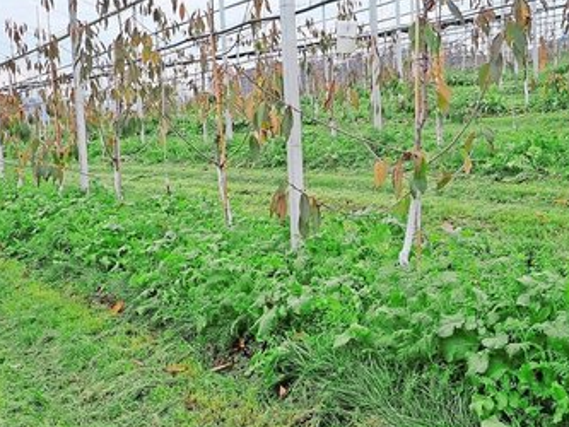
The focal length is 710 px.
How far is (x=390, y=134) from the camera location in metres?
10.5

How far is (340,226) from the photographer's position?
15.6ft

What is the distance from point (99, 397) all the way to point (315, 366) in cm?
104

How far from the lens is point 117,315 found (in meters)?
4.35

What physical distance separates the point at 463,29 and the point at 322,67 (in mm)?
3957

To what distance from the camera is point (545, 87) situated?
415 inches

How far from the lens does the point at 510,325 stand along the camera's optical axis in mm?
2501

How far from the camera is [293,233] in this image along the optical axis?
4.21 m

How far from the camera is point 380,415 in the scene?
8.54ft

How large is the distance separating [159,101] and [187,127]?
10.8 m

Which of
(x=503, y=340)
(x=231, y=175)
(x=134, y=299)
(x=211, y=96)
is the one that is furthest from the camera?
(x=231, y=175)

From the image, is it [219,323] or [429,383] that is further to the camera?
[219,323]

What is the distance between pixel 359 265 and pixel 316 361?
79 centimetres

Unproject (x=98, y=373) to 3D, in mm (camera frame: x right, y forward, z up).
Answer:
(-907, 3547, -780)

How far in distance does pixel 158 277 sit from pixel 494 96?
1036cm

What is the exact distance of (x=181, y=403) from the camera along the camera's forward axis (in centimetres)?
310

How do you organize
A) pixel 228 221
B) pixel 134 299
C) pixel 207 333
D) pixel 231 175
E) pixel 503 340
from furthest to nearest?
pixel 231 175 → pixel 228 221 → pixel 134 299 → pixel 207 333 → pixel 503 340

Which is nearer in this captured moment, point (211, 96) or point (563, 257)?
point (563, 257)

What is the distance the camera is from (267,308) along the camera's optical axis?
344 cm

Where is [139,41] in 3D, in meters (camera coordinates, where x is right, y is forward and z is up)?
(-1.28, 6.32, 1.52)

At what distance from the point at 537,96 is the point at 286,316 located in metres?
10.6

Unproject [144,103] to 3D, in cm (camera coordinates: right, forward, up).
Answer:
(-150, 768, 118)

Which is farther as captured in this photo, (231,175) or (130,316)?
(231,175)
